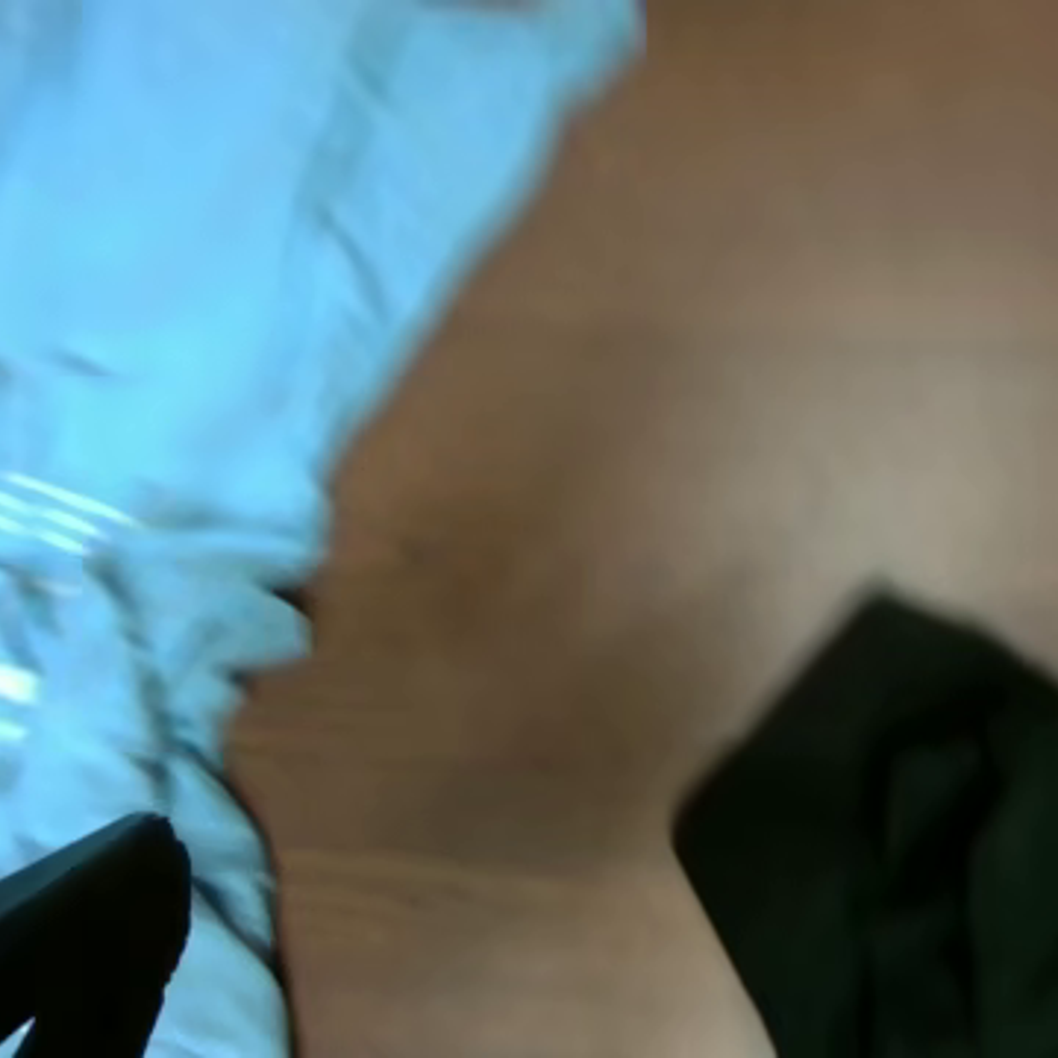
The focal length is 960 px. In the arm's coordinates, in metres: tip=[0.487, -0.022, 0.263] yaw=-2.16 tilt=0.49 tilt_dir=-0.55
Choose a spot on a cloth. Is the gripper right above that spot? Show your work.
Cloth: pixel (230, 174)
Going straight down, the gripper lands at: (659, 642)
Error right in the image ≈ -0.164 m
Error up in the image ≈ 0.175 m
Image right, in the arm's axes = (cos(yaw), sin(yaw)) = (cos(-2.16), sin(-2.16)) = (-0.556, -0.831)
Image up, in the arm's axes = (-sin(yaw), cos(yaw)) = (0.831, -0.556)
Move = error right × image right + error up × image up = -0.164 × (-0.556, -0.831) + 0.175 × (0.831, -0.556) = (0.237, 0.039) m
Goal = tip + move = (0.487, -0.022) + (0.237, 0.039) = (0.724, 0.017) m
Distance to move = √(0.237² + 0.039²) = 0.240 m
Lined up (within 0.02 m)? 0.240 ≥ 0.02, so no
